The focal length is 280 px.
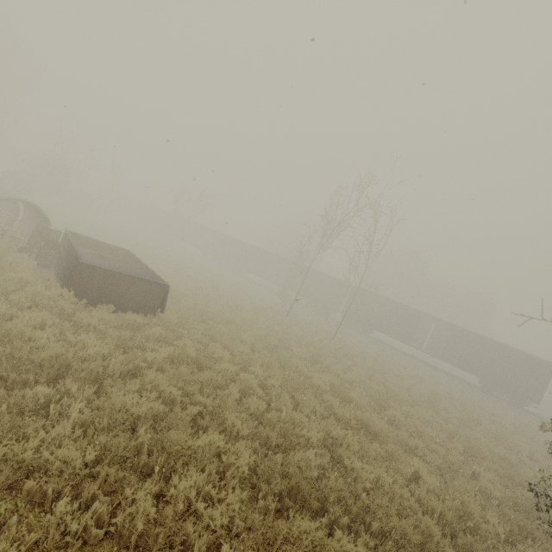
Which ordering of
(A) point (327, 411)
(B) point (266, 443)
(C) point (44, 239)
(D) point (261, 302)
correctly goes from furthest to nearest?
(D) point (261, 302)
(C) point (44, 239)
(A) point (327, 411)
(B) point (266, 443)

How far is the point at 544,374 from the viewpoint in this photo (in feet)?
78.0

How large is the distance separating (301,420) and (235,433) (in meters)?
1.92

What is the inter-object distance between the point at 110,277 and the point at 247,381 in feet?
18.2

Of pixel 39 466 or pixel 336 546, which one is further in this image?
pixel 336 546

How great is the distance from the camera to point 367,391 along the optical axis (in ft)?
37.0

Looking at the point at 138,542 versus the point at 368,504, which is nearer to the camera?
the point at 138,542

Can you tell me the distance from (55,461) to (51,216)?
24.6 m

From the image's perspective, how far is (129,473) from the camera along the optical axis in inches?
157

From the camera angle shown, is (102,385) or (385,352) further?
(385,352)

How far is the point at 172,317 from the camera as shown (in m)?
9.84

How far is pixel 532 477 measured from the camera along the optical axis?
959 centimetres

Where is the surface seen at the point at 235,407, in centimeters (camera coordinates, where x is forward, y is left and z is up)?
(587, 87, -280)

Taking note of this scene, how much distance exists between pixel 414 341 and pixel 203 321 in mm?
27730

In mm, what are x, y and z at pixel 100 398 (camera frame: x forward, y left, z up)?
(4781, 3041, -2129)

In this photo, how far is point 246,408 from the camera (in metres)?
6.52

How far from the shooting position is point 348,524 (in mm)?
4754

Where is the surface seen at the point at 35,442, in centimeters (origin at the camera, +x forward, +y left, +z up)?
(325, 283, -196)

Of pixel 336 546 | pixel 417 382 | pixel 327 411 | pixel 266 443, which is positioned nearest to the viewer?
pixel 336 546

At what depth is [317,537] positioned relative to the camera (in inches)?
142

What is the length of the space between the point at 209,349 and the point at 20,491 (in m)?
5.44

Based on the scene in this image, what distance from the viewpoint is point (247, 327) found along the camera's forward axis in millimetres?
13828
